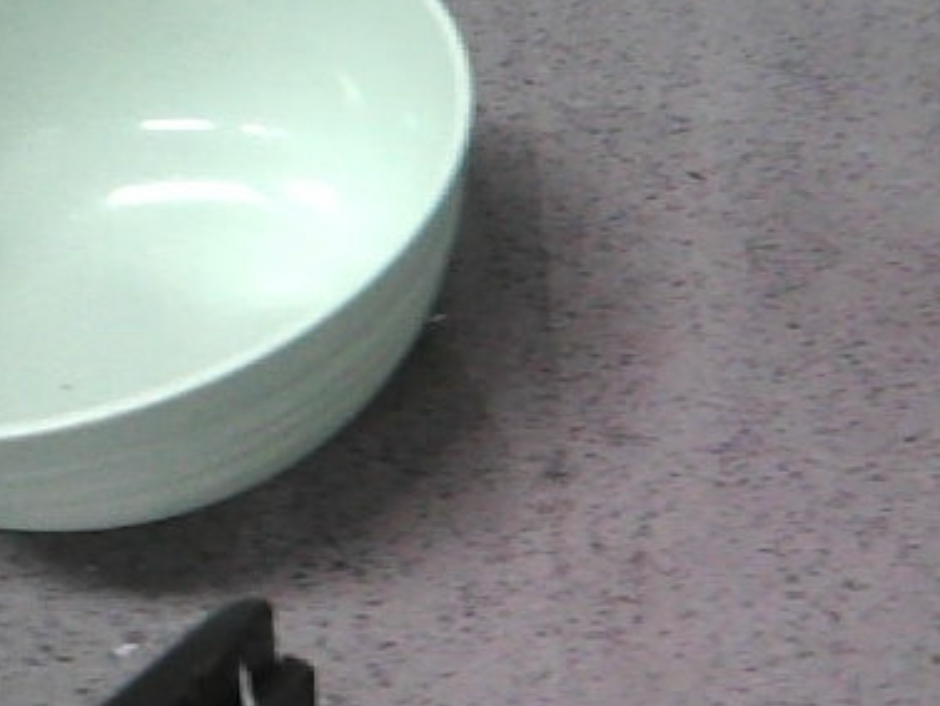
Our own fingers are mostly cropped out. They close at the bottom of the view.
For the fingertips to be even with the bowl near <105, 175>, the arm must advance 28 cm.
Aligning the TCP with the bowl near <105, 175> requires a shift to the left.
